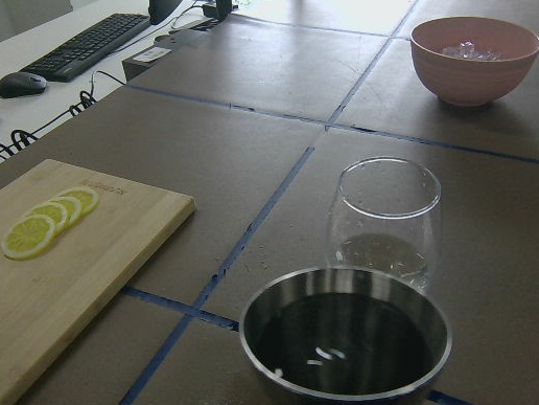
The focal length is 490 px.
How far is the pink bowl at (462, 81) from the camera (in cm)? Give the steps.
Actual size: about 17.2 cm
Edge pixels: (413, 61), (533, 61)
Size in pixels = 533 - 413 = 120 px
Distance from the camera = focal length * actual size / size in pixels = 490 * 17.2 / 120 = 70.2 cm
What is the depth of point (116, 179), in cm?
62.6
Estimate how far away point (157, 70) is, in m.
0.928
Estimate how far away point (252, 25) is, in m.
1.114
